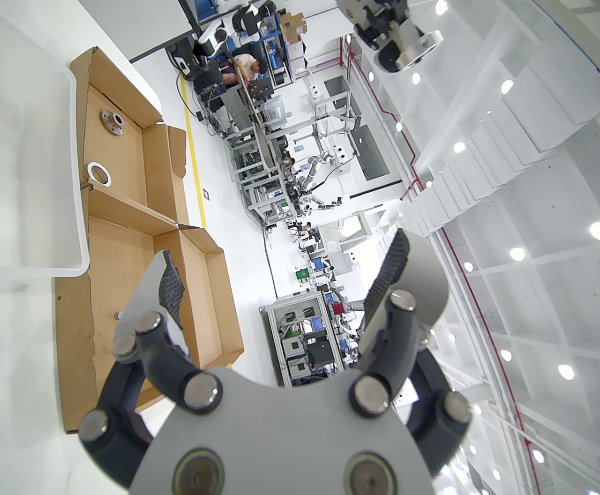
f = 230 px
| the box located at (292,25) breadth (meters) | 0.44 |
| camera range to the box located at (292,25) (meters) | 3.68 |
